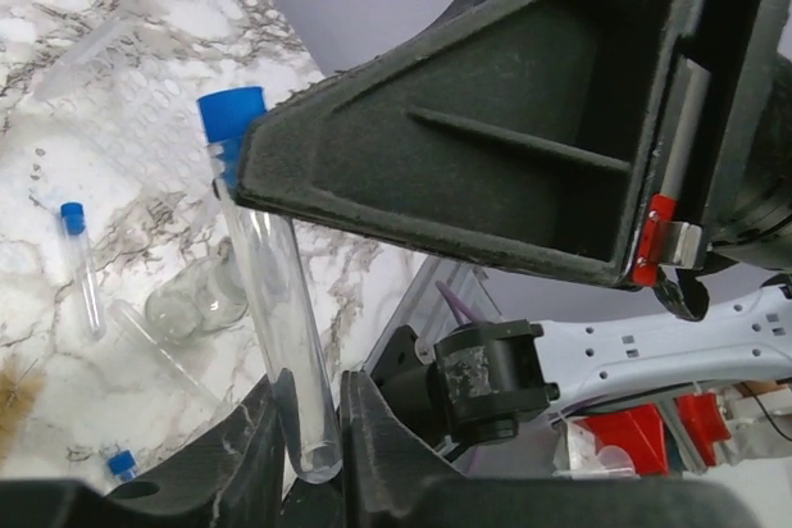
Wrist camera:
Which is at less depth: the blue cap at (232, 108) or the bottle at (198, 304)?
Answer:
The blue cap
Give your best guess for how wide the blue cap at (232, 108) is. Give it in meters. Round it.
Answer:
0.01 meters
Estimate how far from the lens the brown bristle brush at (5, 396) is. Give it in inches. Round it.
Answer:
11 inches
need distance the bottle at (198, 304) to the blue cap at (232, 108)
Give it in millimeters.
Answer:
238 millimeters
